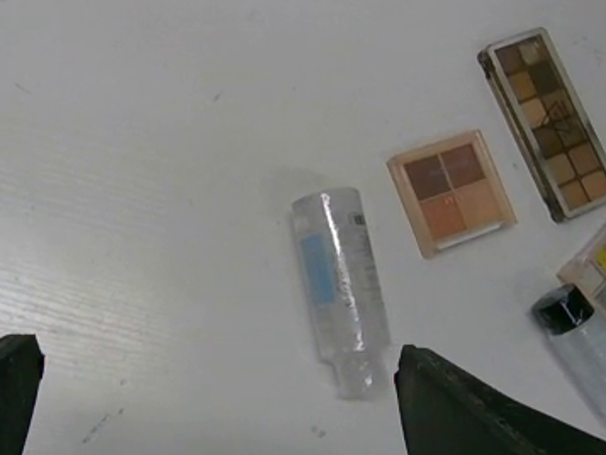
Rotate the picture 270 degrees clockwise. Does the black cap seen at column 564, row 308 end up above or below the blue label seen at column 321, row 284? above
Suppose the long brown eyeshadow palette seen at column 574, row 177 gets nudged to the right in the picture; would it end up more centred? no
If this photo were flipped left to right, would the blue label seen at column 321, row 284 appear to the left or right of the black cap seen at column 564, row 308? right
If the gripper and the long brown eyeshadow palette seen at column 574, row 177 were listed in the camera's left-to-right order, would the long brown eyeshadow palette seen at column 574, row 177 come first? no
